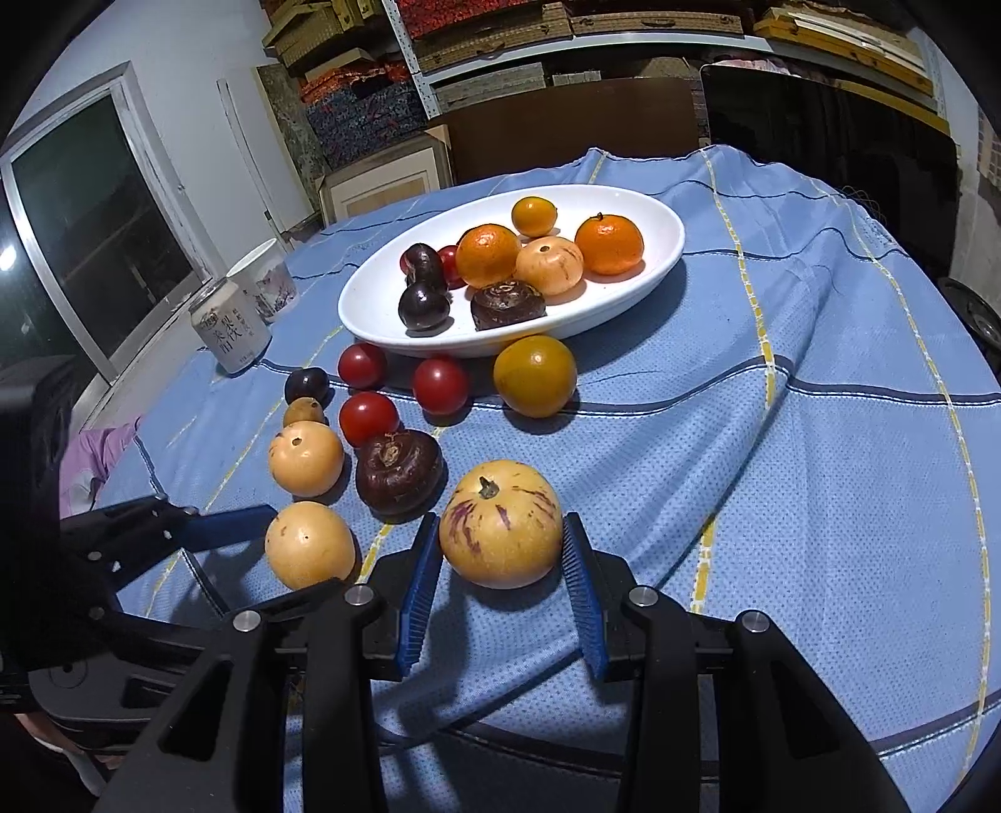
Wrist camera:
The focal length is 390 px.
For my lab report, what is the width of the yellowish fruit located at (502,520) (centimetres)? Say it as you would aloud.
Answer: four centimetres
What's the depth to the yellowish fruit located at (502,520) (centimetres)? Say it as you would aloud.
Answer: ten centimetres
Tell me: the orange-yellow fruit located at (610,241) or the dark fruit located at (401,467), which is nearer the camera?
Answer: the dark fruit
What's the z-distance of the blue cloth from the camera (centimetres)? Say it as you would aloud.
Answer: fifteen centimetres
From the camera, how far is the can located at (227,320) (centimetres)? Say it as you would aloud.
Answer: twenty-nine centimetres
